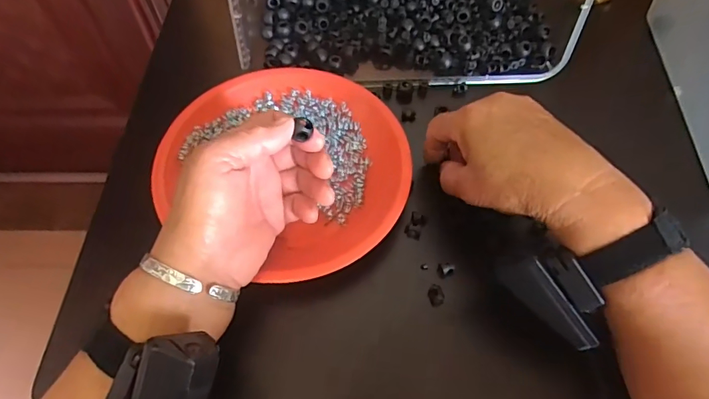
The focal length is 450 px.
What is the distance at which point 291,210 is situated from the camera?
0.320 m

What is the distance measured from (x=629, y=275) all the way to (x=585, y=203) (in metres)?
0.046

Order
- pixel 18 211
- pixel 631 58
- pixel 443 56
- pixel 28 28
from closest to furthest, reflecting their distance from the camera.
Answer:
pixel 443 56, pixel 631 58, pixel 28 28, pixel 18 211

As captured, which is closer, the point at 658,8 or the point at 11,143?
the point at 658,8

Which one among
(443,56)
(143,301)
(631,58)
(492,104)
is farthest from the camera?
(631,58)

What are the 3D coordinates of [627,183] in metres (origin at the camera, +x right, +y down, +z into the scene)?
(0.162, -0.010, 0.267)

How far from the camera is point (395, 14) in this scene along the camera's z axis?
437mm

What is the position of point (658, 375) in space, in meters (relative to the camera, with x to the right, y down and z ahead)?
(0.171, 0.099, 0.254)

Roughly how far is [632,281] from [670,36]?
0.322 meters

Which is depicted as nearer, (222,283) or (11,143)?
(222,283)

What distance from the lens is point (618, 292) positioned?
0.257 m

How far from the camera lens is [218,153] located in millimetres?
253

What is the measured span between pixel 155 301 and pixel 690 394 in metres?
0.292

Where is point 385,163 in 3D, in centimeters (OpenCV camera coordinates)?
(2.5, -3.0, 37.0)

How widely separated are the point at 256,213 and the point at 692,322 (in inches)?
10.07

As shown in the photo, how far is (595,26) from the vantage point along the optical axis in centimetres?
51.4

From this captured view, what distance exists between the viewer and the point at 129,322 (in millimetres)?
238

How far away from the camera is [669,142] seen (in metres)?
0.432

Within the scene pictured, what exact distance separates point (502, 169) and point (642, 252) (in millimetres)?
89

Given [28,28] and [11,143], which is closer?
[28,28]

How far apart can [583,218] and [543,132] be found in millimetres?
61

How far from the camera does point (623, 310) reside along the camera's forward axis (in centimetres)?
25.7

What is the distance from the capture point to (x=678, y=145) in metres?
0.425
